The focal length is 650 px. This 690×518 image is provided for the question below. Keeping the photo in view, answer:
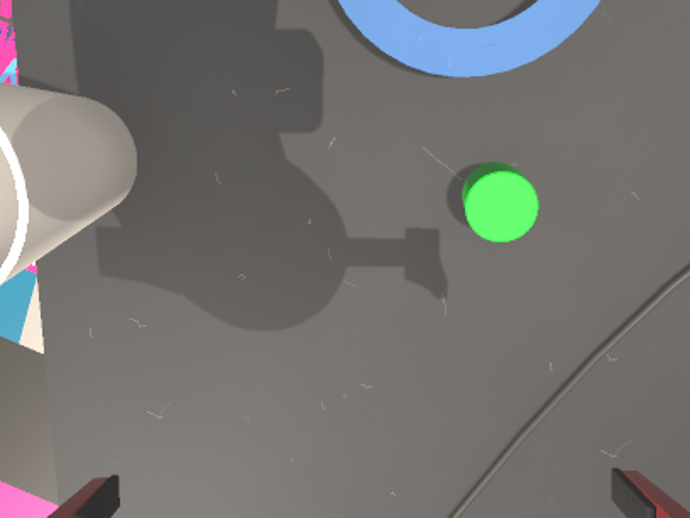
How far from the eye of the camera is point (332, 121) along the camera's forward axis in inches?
10.92

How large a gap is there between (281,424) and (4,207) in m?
0.156

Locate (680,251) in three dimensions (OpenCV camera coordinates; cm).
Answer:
(14.2, -0.3, 27.2)

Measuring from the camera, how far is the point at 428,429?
0.309m

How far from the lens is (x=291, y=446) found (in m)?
0.321

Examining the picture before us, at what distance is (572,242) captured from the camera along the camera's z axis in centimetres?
27.7

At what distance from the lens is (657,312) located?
0.280m

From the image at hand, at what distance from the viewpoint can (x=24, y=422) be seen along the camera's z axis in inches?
13.44

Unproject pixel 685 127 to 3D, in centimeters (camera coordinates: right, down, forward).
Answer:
(13.8, -5.3, 25.9)

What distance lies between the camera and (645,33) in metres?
0.252

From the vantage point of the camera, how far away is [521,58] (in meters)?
0.238
